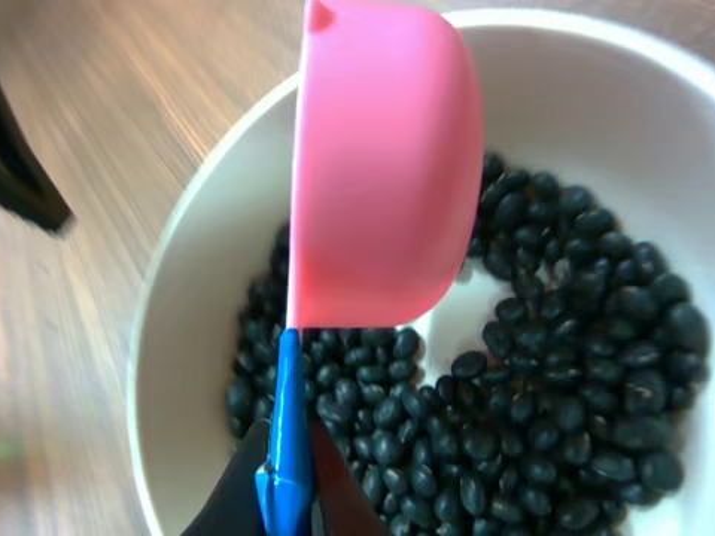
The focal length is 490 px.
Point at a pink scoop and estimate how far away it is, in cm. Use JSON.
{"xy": [391, 136], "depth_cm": 9.2}
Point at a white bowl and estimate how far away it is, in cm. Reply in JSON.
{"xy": [612, 110], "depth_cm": 11.8}
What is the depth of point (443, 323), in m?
0.165
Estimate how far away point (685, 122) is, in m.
0.099
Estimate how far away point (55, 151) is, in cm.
47.9
